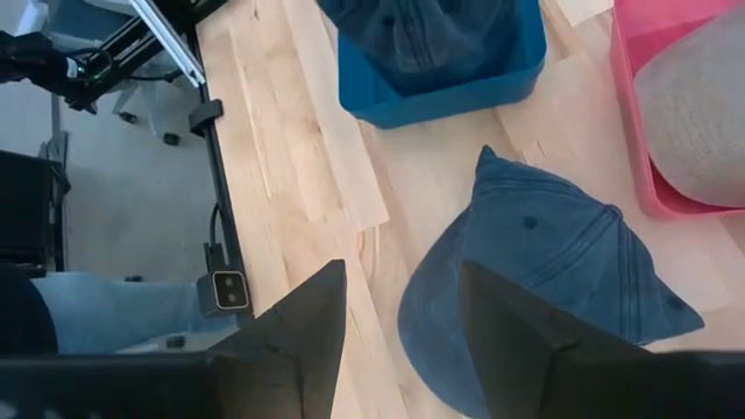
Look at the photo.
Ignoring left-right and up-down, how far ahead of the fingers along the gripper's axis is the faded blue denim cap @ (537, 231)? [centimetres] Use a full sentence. Looking down the gripper's axis, the fingertips are behind the faded blue denim cap @ (537, 231) by 15.8 centimetres.
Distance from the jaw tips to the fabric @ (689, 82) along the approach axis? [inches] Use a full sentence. To be level with the fabric @ (689, 82), the gripper must still advance 7.2 inches.
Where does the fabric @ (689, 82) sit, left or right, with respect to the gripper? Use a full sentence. The side of the gripper that the fabric @ (689, 82) is on is the right.
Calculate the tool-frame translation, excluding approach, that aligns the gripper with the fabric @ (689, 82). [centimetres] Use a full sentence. Aligning the claw with the fabric @ (689, 82) in the gripper's own frame takes 21.5 centimetres right and 4.9 centimetres up.
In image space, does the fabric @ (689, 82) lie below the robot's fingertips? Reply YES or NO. NO.
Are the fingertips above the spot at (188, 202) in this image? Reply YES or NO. NO.
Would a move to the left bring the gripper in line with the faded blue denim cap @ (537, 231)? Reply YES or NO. NO
